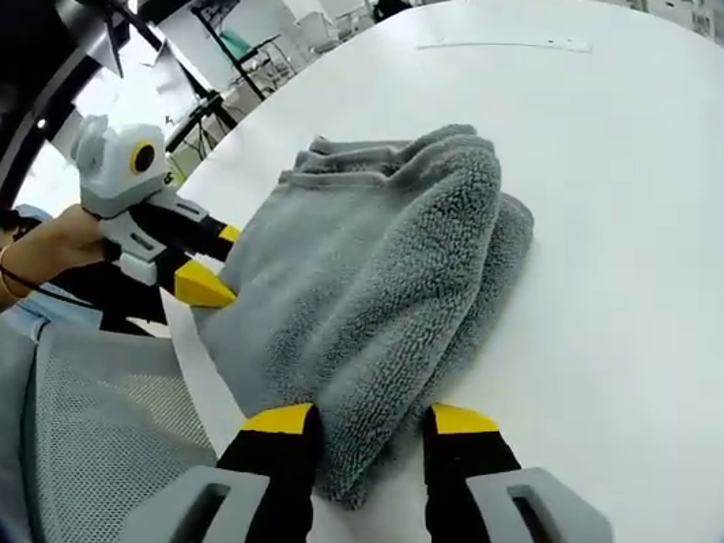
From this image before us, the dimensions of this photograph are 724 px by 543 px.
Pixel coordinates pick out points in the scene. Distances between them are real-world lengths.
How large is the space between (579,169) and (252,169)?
396 millimetres

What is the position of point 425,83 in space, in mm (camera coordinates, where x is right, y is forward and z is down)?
(76, 290, -229)

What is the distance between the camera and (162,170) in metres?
0.196

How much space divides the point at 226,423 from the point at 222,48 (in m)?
2.049

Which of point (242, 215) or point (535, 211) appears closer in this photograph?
point (535, 211)

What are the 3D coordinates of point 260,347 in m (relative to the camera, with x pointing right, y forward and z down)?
(-0.052, 0.137, 0.039)

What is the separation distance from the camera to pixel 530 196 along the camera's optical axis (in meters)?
0.153

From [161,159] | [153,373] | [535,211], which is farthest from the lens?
[153,373]

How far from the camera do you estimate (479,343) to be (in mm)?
127

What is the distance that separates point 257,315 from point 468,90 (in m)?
0.288

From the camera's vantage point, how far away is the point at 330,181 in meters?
0.185

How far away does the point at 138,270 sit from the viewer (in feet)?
0.533

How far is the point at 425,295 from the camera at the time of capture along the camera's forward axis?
0.334 feet

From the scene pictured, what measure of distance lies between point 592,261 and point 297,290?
15.6 cm

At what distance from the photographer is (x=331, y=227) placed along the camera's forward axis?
158 mm

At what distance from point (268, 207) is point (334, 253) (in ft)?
0.304

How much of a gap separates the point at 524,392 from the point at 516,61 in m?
0.356

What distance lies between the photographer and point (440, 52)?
1.101ft

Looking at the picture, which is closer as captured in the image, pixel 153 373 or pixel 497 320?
pixel 497 320

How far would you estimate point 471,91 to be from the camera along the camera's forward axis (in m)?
0.240

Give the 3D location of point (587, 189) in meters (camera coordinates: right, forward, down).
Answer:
(0.141, 0.134, -0.052)

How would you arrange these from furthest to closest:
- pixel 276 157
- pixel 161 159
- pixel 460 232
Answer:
pixel 276 157, pixel 161 159, pixel 460 232
